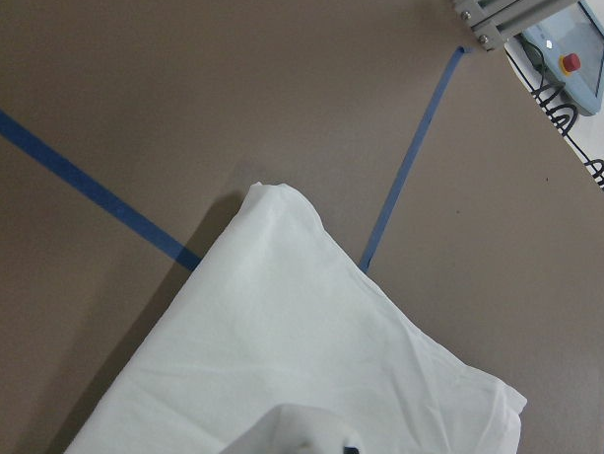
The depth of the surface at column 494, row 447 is 0.387 m.
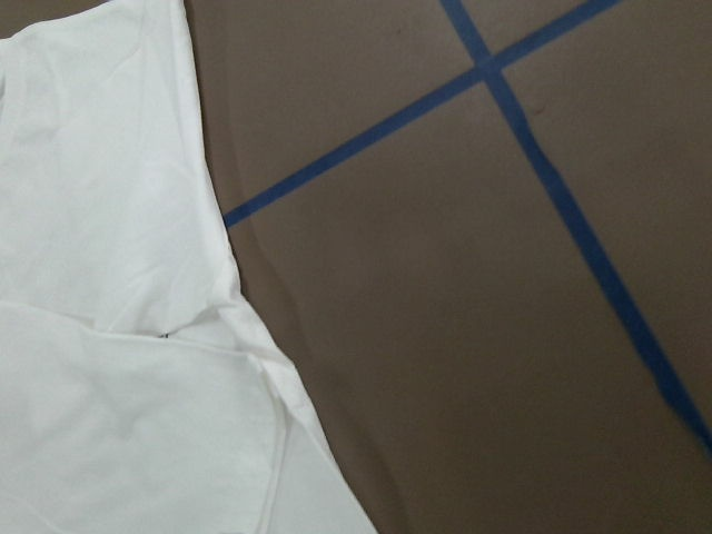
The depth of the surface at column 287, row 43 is 0.338 m.
